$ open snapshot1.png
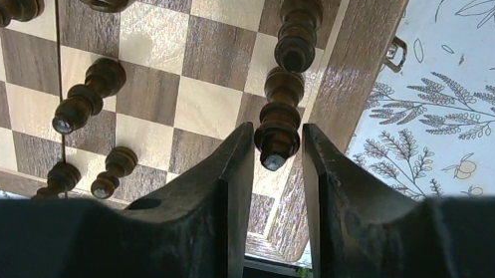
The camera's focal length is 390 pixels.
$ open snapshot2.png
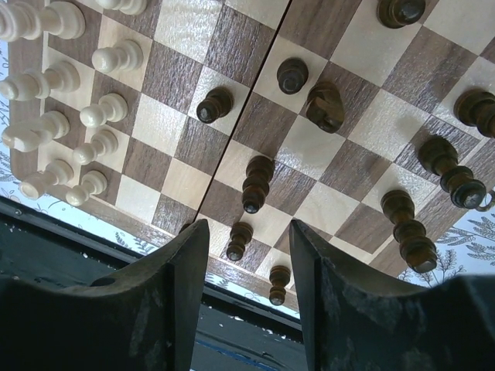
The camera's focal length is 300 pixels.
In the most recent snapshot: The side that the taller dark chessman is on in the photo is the right.
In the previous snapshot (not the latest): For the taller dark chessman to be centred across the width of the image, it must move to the right.
